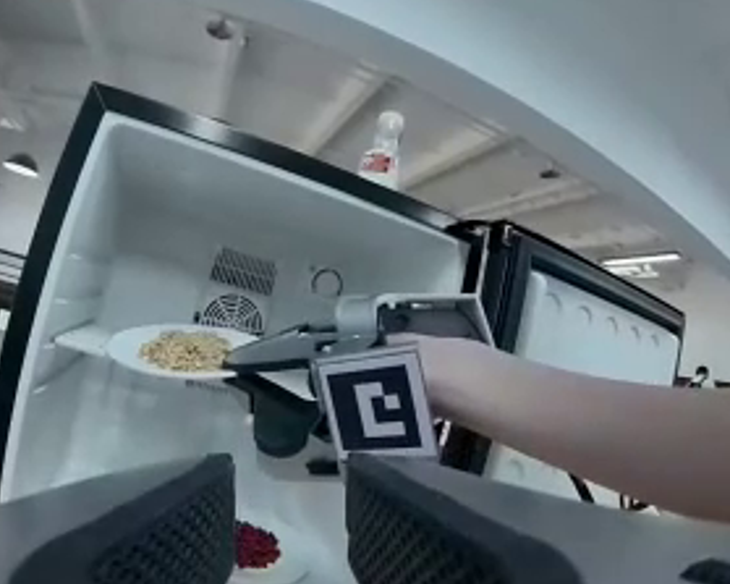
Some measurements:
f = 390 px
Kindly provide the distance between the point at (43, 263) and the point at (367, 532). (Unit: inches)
The point at (367, 532) lies at a distance from the point at (43, 263) of about 12.0 inches.
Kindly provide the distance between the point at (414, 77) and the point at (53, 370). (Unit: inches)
The point at (53, 370) lies at a distance from the point at (414, 77) of about 64.2 inches.
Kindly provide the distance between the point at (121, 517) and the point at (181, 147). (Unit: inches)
The point at (181, 147) lies at a distance from the point at (121, 517) of about 12.5 inches.
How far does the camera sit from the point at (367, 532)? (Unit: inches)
From where the picture was taken, the point at (367, 532) is about 3.8 inches away.
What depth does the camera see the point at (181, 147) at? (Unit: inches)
The estimated depth of the point at (181, 147) from the camera is 11.9 inches.
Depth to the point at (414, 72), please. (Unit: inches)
The z-distance from the camera to the point at (414, 72) is 58.2 inches.
